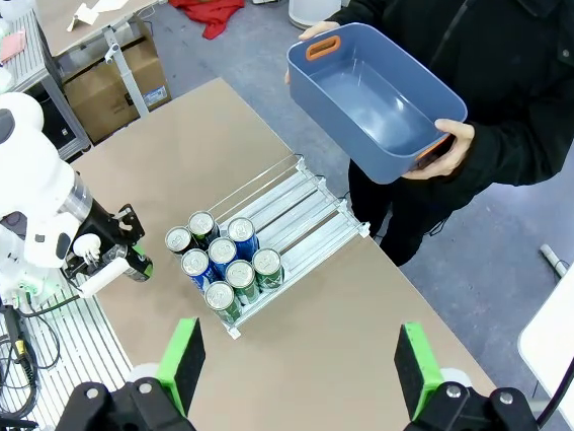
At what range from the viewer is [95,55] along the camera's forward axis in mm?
1943

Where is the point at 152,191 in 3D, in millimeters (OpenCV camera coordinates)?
(-340, -63, 879)

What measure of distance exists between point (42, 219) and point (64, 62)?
225.4 cm

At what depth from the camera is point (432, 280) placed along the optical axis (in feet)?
5.535

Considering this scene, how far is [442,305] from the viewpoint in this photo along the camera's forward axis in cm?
162.7

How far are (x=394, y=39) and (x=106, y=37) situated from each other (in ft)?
4.676

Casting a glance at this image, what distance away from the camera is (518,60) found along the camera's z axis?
1.607 ft

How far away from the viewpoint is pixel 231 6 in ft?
8.534

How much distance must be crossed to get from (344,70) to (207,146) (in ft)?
1.389

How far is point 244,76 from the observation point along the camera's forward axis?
2278 millimetres

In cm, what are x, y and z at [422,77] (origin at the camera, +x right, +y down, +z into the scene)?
(23.5, -24.2, 57.5)

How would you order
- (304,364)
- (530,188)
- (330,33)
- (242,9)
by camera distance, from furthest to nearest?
(242,9) > (530,188) > (304,364) > (330,33)

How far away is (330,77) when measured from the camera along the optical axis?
68.7 centimetres

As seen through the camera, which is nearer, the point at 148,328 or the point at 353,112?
the point at 353,112

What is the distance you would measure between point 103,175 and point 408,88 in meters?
0.786

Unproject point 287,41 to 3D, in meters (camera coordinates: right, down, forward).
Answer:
(-0.004, -1.267, 2.447)

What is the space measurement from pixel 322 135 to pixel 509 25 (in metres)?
1.624

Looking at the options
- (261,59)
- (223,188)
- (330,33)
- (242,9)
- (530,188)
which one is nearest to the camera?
(330,33)

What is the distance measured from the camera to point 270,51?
7.863ft

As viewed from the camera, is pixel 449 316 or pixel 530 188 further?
pixel 530 188

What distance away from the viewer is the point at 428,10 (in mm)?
560

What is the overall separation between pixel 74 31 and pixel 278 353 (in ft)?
5.424

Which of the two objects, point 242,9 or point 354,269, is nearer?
point 354,269
